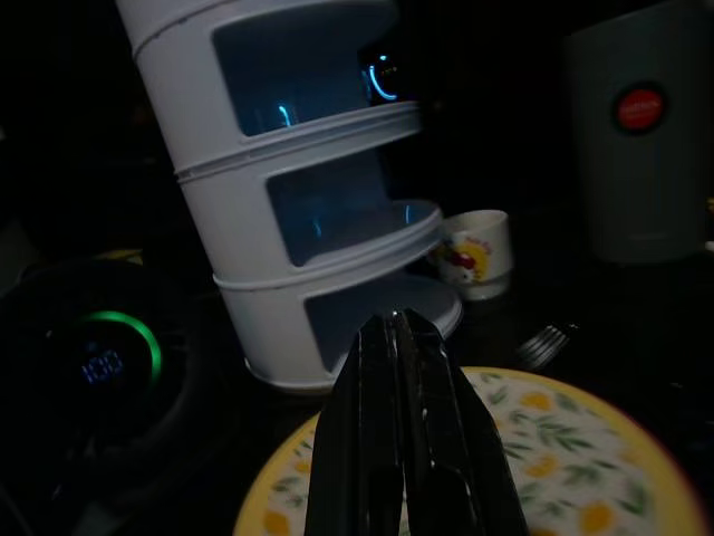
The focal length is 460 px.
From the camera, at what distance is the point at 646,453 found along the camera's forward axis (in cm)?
22.2

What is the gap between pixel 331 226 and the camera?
51.0 cm

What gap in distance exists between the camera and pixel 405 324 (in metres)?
0.10

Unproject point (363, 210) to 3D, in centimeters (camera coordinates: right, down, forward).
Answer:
(0.4, -6.5, 53.5)

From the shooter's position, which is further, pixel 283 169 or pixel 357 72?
pixel 357 72

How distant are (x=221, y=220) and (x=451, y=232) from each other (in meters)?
0.23

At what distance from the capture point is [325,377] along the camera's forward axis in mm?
393

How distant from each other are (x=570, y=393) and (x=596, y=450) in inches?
1.79

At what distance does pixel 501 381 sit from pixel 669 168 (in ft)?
0.96

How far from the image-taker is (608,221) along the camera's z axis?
1.568 ft

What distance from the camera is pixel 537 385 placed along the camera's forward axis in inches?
11.44

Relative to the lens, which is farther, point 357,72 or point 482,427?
point 357,72

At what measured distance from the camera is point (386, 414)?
0.07 m

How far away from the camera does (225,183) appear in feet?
1.16

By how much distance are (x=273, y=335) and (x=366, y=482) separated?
1.115 feet

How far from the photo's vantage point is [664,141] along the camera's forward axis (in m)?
0.42

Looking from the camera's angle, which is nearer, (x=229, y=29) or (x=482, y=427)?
(x=482, y=427)

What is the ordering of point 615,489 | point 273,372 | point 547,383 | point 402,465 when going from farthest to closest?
point 273,372, point 547,383, point 615,489, point 402,465

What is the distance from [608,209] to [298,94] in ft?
1.14

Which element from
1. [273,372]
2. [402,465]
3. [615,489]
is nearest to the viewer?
[402,465]

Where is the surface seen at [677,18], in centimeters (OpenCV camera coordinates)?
(27.2, -21.2, 39.0)

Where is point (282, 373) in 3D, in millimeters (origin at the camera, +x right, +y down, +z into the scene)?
(-69, 95, 409)

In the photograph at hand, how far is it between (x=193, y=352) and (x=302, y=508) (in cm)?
14.8
